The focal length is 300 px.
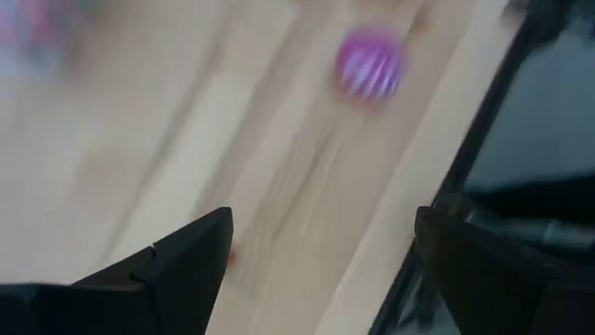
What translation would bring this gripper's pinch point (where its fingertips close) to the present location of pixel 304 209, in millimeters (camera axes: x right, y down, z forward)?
(-6, 15, 147)

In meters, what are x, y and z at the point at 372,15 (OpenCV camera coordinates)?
(0.063, -0.135, 0.262)

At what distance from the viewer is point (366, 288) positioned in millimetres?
262

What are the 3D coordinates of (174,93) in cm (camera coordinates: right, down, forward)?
(-10.2, -6.3, 24.5)

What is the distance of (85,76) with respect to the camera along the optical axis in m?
0.237

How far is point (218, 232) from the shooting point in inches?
3.63

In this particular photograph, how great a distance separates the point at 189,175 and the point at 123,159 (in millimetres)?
53

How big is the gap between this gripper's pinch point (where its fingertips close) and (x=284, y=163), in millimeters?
149

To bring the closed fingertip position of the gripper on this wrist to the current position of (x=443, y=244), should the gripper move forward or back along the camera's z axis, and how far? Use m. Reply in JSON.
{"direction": "back", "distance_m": 0.020}

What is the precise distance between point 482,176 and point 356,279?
148 millimetres

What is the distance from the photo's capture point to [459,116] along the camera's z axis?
27.1 cm

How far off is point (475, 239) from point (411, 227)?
0.198 meters

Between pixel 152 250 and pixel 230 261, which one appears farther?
pixel 230 261

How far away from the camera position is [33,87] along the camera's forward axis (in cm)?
23.3

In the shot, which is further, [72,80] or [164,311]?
[72,80]

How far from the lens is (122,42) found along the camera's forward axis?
24.0cm

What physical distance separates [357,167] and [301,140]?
0.175 ft

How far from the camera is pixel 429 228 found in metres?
0.098

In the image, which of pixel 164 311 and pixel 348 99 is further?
pixel 348 99

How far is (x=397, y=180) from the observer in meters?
0.265

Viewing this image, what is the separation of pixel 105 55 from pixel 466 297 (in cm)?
28.5

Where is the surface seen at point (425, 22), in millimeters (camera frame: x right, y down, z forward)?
(112, -132, 267)

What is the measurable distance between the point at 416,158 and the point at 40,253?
319mm

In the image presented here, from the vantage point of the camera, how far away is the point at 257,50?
25.1 cm

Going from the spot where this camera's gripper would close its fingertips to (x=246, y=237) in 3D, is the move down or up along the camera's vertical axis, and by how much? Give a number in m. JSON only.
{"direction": "down", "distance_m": 0.037}
